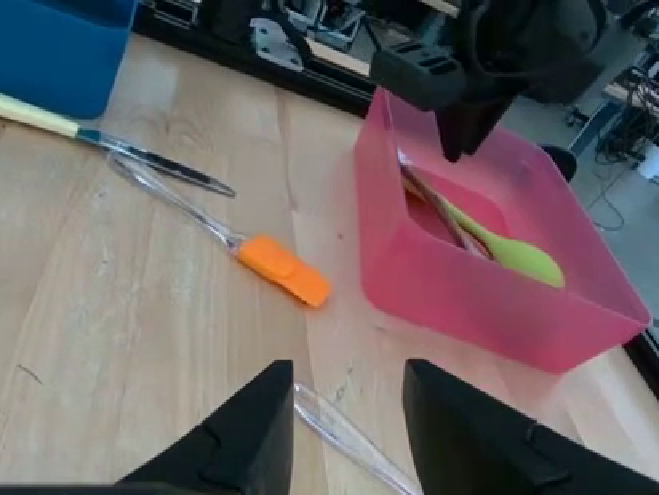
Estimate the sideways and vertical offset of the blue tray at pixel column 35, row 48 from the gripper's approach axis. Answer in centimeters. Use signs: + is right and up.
-16.7, 8.3
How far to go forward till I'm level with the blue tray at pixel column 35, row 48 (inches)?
9.5
